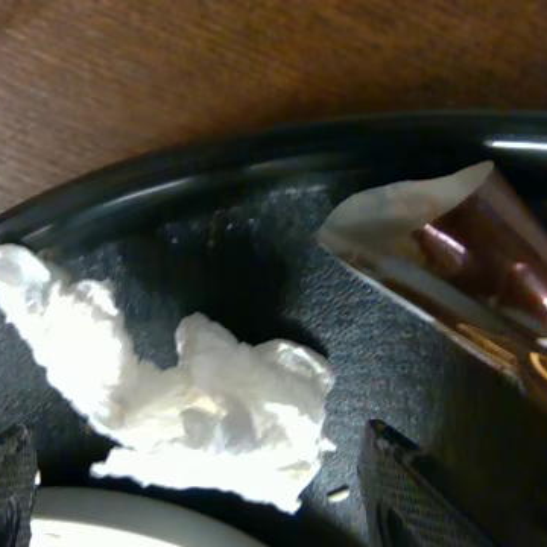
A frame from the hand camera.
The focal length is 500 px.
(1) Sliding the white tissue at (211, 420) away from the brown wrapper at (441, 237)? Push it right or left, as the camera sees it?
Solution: Left.
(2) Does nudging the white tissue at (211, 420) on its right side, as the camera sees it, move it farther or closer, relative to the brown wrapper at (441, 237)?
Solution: Farther.
